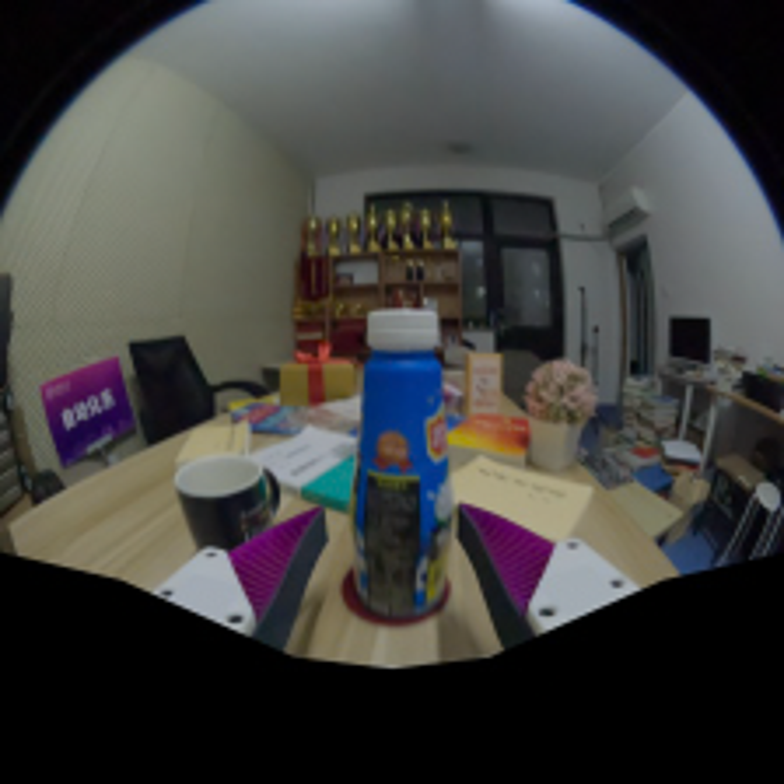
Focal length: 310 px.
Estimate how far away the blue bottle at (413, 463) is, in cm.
16.6
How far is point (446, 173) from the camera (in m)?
3.055
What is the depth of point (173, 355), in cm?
136.1
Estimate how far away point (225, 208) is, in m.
1.861
